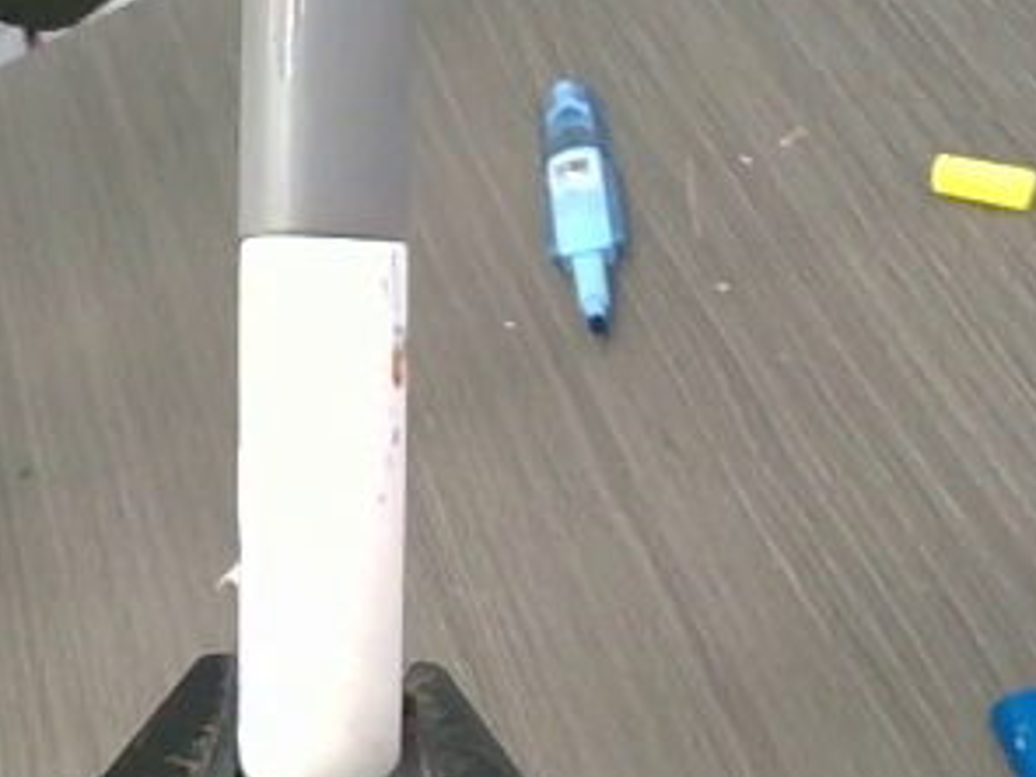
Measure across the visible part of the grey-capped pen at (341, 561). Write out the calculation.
Real span ≈ 1.2 cm
Opposite edges: (239, 561), (403, 561)
Span in pixels = 403 - 239 = 164 px
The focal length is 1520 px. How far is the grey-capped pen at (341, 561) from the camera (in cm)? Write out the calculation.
Distance from the camera = focal length * real span / span in pixels = 1520 * 1.2 / 164 = 11.1 cm
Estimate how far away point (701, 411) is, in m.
0.488
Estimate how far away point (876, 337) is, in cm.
48.0
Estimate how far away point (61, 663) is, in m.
0.522
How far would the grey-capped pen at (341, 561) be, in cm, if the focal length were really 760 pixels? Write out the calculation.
Distance from the camera = focal length * real span / span in pixels = 760 * 1.2 / 164 = 5.6 cm
